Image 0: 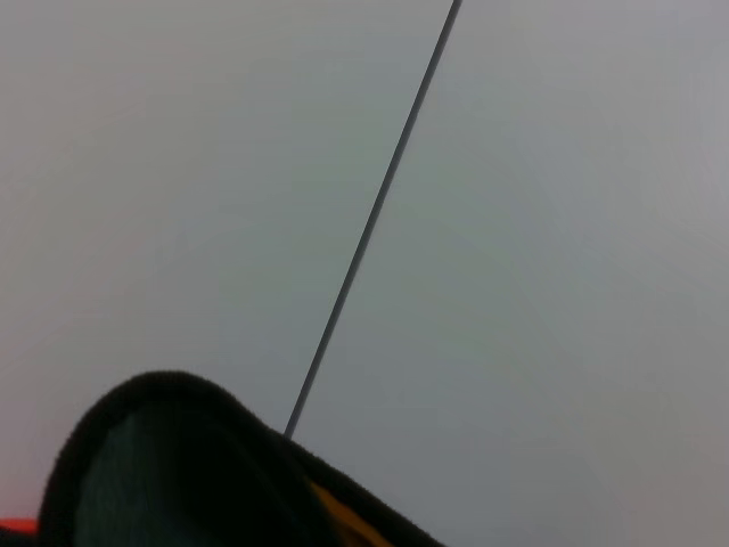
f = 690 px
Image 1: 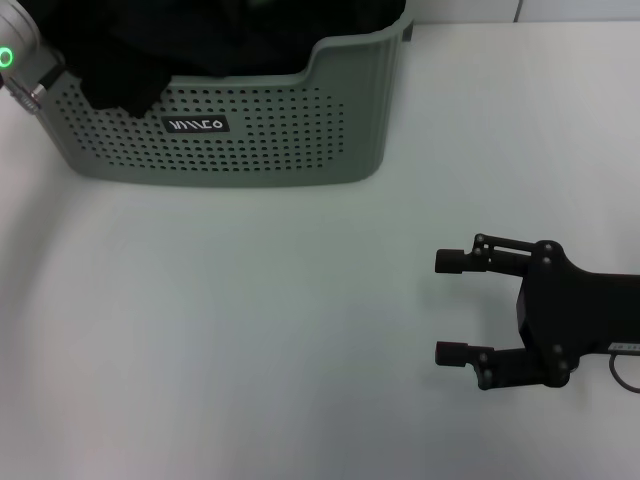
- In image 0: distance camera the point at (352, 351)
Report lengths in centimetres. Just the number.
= 31.6
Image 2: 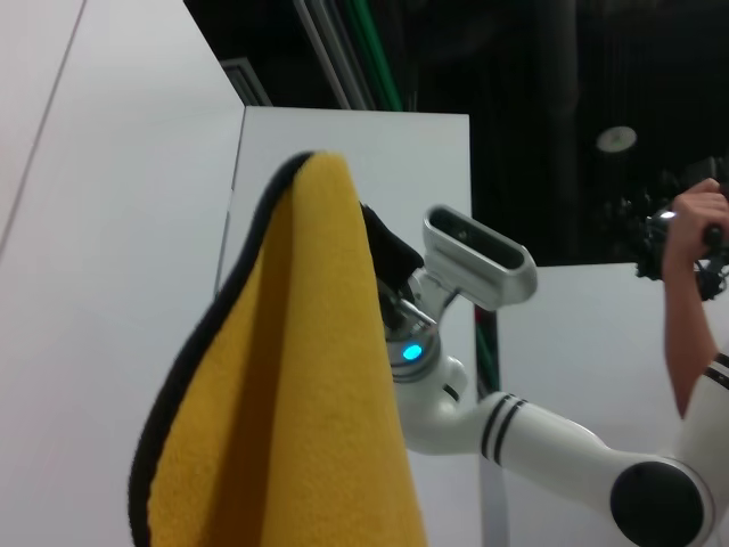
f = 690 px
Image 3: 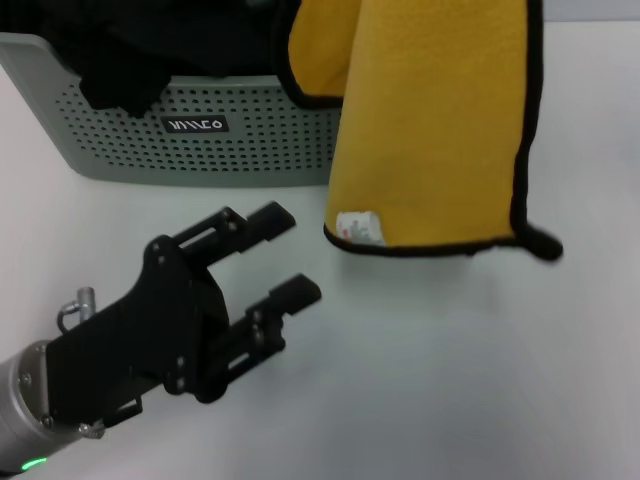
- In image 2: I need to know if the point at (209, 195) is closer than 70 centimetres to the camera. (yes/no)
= No.
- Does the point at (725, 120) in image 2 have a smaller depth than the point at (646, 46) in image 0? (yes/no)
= No.
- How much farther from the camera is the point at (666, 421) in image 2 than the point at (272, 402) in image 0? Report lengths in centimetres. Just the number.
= 102.9
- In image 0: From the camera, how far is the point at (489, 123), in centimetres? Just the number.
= 32.7
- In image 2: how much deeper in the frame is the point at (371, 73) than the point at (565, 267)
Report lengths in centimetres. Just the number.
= 98.8
